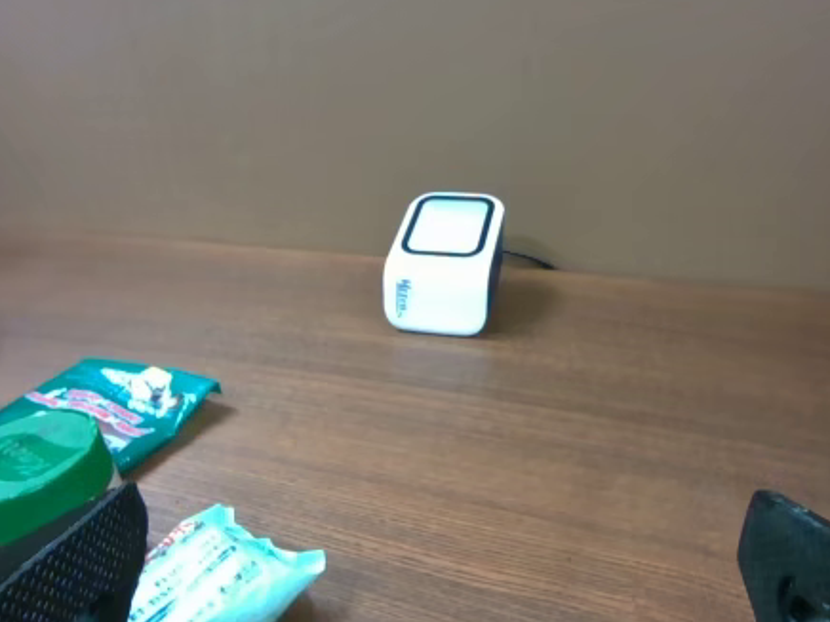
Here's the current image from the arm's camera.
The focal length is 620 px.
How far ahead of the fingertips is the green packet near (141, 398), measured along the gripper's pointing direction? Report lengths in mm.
283 millimetres

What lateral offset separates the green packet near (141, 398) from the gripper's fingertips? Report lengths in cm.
21.1 centimetres to the left

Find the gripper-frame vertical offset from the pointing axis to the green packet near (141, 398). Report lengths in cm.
17.2 centimetres down

